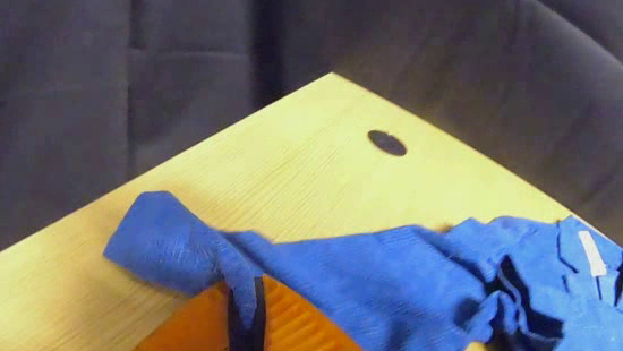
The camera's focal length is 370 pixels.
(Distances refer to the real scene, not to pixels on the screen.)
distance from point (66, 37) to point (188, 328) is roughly 51 cm
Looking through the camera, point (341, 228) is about 28 cm away.
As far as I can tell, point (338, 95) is 47 cm from the camera.
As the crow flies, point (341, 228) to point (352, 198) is 4 cm.
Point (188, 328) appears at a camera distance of 10 cm.
